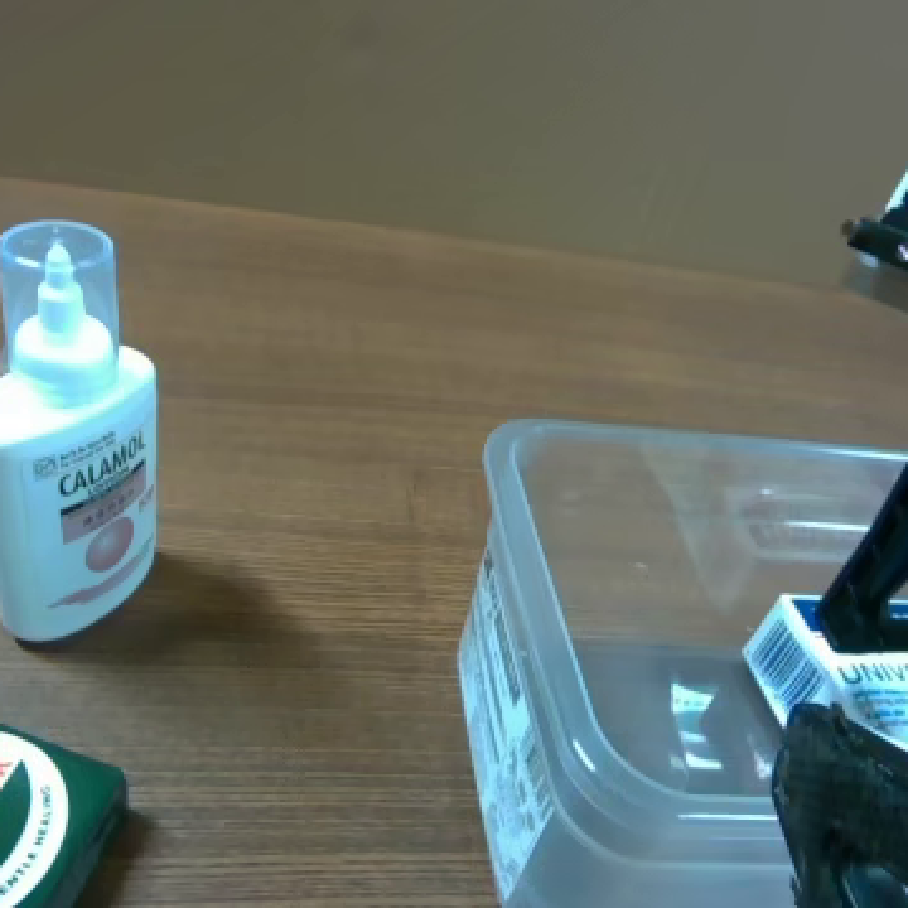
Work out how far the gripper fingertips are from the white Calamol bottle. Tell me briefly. 167 mm.
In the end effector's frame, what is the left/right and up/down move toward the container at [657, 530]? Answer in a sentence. The gripper should go 93 mm right and 74 mm down.
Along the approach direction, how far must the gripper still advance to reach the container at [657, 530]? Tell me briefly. Approx. 170 mm.
